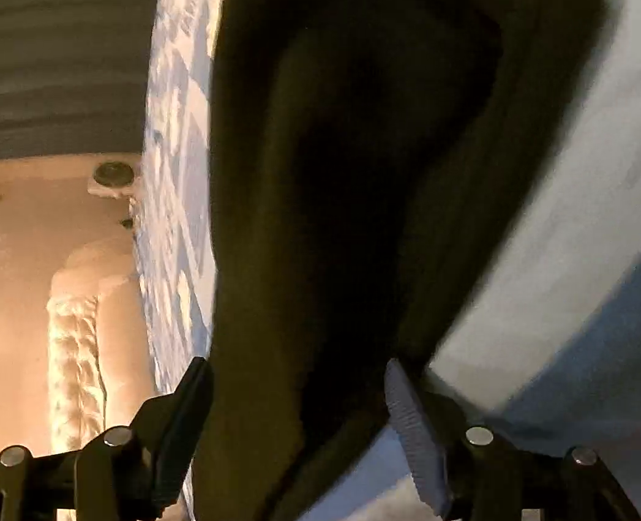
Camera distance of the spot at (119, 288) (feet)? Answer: 5.9 feet.
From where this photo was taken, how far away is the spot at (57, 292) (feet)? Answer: 5.8 feet.
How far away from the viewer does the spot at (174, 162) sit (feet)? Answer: 1.9 feet.
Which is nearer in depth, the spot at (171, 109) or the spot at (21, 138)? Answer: The spot at (171, 109).
